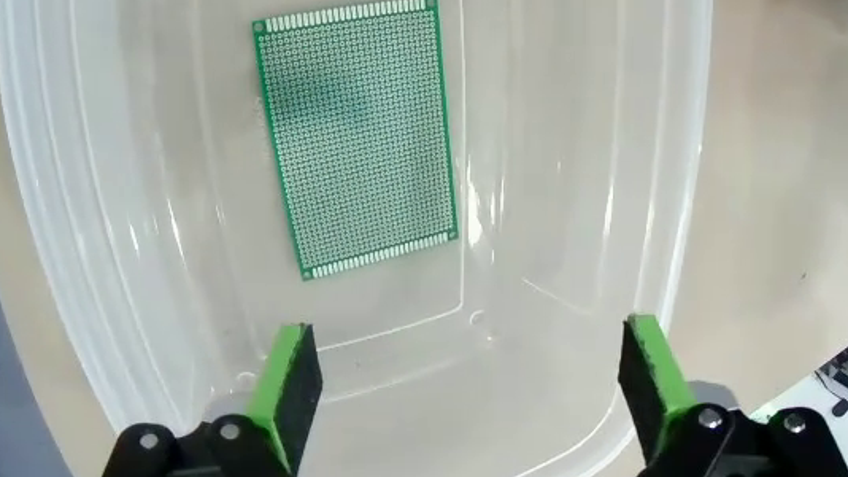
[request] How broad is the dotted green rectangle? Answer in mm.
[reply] around 79 millimetres
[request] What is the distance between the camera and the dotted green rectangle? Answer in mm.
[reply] around 237 millimetres
